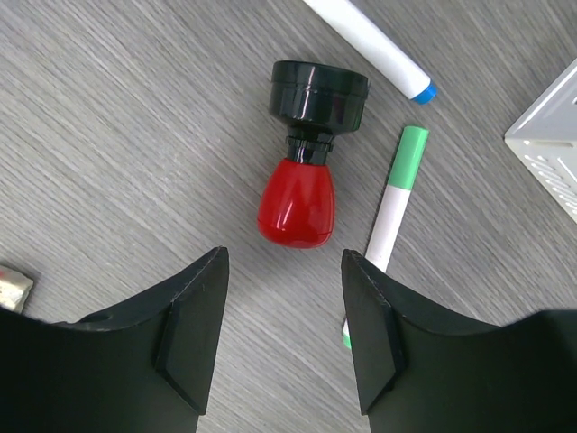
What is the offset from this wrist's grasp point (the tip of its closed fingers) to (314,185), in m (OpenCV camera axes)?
(0.013, -0.031, 0.001)

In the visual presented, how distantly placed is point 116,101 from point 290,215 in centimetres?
9.6

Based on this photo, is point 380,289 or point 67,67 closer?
point 380,289

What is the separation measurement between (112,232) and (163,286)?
9.1 centimetres

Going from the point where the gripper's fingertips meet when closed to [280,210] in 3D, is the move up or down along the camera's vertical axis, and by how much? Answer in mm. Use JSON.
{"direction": "up", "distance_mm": 20}

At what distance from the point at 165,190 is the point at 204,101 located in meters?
0.047

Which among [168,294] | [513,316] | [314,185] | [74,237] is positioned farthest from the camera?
[513,316]

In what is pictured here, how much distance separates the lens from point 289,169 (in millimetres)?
152

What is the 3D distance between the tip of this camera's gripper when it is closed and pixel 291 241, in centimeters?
0.9

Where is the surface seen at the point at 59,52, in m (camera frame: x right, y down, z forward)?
(-0.101, -0.072, 0.154)

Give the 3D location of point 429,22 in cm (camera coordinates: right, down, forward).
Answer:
(6.7, -9.2, 16.7)

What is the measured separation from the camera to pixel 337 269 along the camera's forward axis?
19.2 cm

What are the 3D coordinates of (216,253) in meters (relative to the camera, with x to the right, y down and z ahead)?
(-0.028, 0.015, 0.138)

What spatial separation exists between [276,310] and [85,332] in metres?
0.153

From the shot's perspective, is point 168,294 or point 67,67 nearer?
point 168,294

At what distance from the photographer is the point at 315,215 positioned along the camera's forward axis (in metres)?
0.152

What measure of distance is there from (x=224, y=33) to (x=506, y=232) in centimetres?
18.1

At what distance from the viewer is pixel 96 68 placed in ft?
0.514

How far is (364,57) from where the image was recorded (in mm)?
165

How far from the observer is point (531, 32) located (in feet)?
0.566

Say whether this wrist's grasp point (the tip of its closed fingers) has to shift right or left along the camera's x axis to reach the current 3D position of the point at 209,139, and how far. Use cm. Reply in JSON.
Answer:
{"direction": "left", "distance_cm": 3.6}

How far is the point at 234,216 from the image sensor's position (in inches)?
7.06

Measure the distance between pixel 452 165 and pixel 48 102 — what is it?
0.650 ft

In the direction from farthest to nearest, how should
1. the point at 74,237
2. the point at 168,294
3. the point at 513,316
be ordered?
the point at 513,316 > the point at 74,237 > the point at 168,294

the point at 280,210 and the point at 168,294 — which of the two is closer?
the point at 168,294

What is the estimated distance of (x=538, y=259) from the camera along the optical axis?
20.4 cm

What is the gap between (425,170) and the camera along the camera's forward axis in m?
0.184
